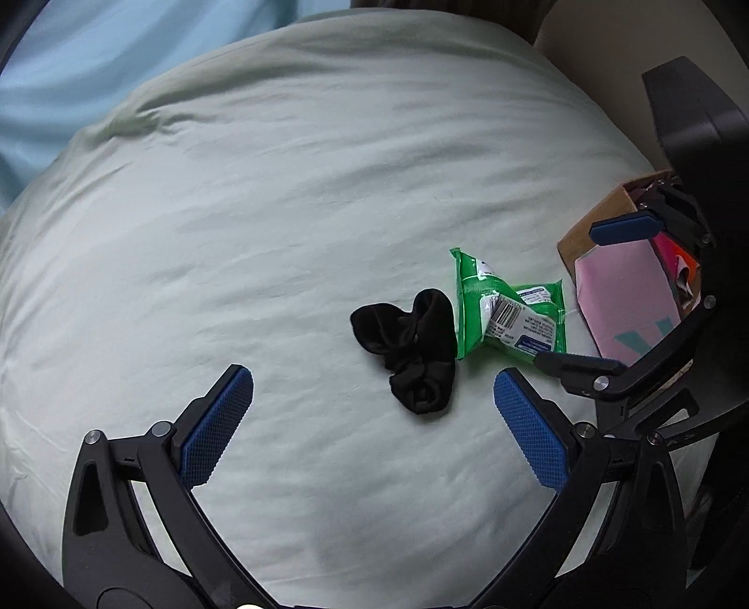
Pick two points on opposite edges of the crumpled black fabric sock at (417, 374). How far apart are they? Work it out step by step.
Real size ≈ 6.9 cm
Edges: (399, 308), (428, 413)
Size in the image = sqrt((428 - 399)^2 + (413 - 308)^2) = 109 px
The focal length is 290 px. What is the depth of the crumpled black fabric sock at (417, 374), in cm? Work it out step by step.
Distance from the camera = focal length * real size / size in the image = 290 * 6.9 / 109 = 18.4 cm
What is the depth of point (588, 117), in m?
0.348
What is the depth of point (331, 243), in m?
0.218
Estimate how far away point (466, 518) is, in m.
0.154
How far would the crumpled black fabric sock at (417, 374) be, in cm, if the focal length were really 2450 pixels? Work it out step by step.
Distance from the camera = focal length * real size / size in the image = 2450 * 6.9 / 109 = 155.1 cm
